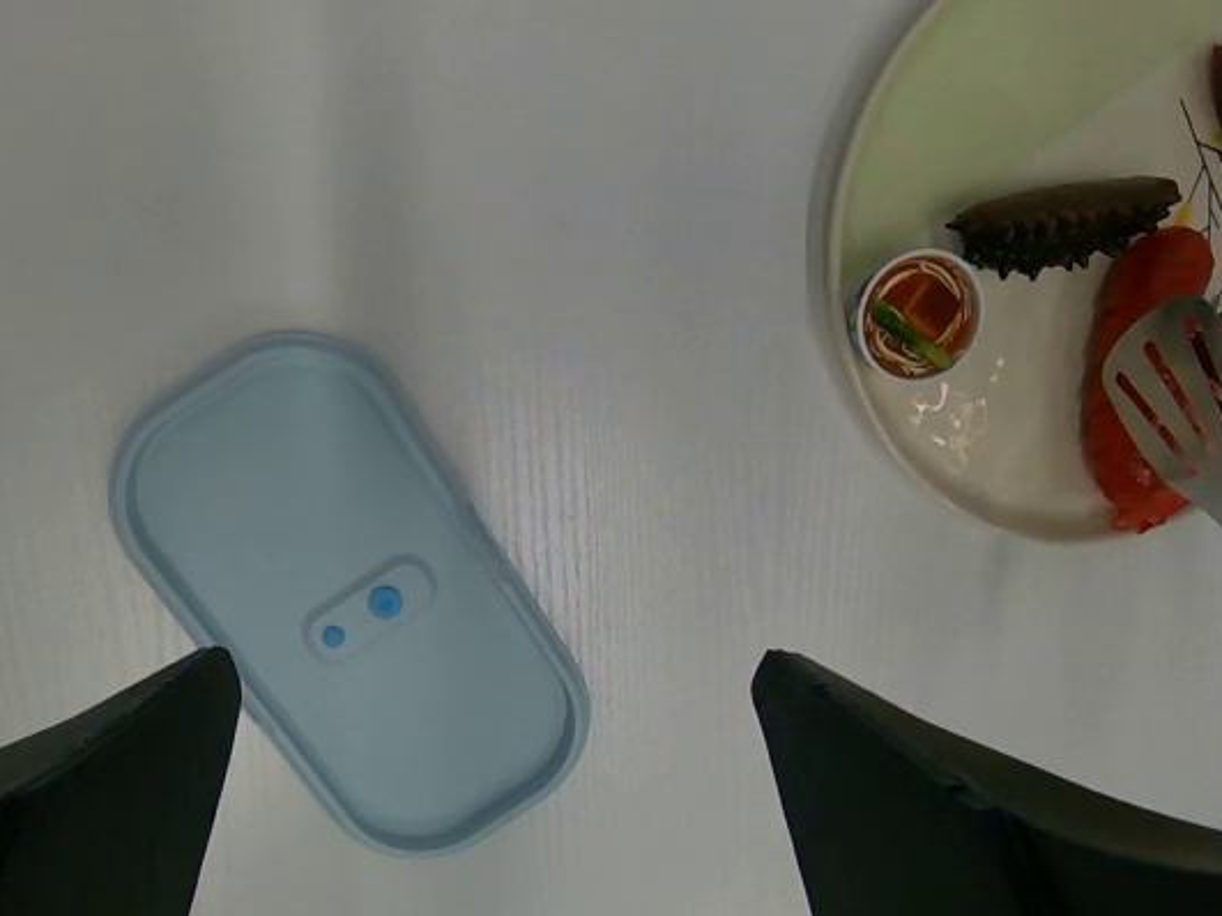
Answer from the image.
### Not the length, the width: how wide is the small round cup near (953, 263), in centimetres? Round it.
about 4cm

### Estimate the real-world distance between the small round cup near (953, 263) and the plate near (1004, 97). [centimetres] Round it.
about 7cm

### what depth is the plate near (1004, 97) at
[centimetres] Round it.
about 30cm

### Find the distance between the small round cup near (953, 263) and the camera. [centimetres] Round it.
about 28cm

